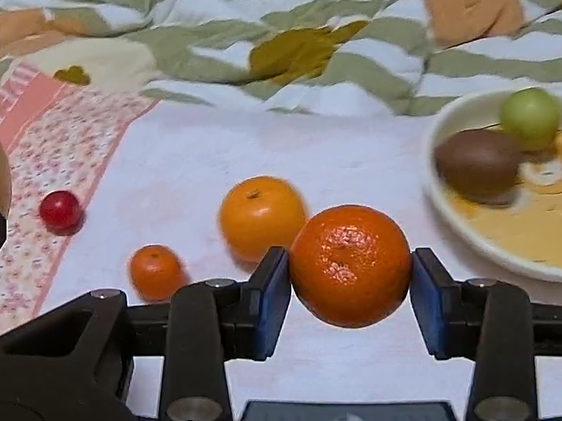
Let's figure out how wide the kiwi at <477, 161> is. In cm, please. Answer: 6.3 cm
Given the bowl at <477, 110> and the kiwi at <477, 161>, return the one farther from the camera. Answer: the bowl
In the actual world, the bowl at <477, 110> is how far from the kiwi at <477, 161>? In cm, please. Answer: 7.6 cm
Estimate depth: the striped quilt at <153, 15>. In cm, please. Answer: 97.8 cm
